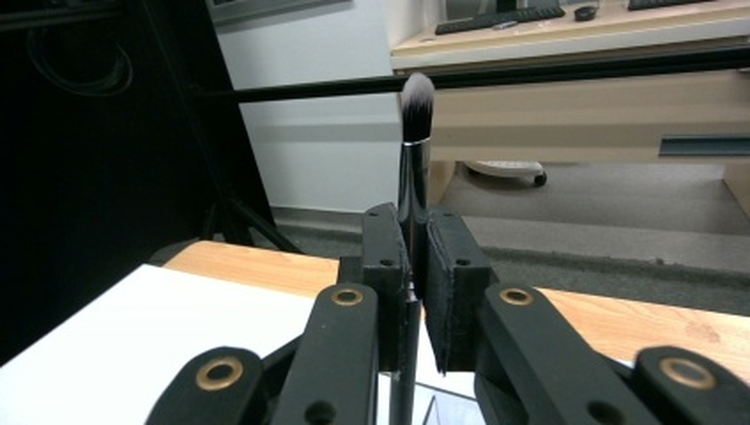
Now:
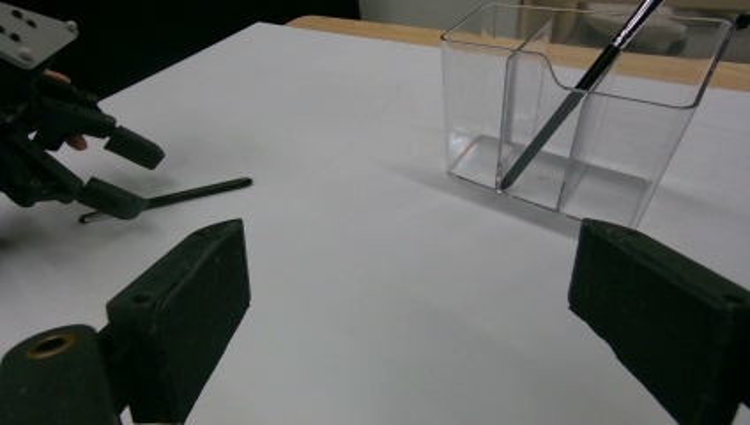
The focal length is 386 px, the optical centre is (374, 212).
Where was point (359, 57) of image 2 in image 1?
[252, 322]
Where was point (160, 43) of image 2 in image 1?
[36, 250]
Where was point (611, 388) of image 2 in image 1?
out of view
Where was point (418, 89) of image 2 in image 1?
hidden
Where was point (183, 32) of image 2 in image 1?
[66, 234]
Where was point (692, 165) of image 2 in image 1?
out of view
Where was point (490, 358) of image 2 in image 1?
out of view
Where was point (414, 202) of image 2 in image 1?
out of view
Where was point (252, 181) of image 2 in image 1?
out of view
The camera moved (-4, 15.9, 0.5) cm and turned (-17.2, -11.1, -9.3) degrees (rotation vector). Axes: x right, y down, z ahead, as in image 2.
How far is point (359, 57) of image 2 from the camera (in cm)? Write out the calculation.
In image 1: (252, 322)
Lens distortion: small
Corrected for the turn = (252, 322) rotated by (17.2, 11.1, 9.3) degrees = (327, 188)
Parallax in y = 188 - 57 = 131 px
Pixels from centre = 188 - 212 = -24 px
Depth = (focal length * move down - pixels from centre * move ahead) / parallax = (386 * 15.9 - (-24) * 0.5) / 131 = (6137.4 - (-12)) / 131 = 6149.4 / 131 = 46.9 cm
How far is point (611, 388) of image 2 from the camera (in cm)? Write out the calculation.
In image 1: out of view, so can't triangulate
Depth by eye ≈ 16.8 cm
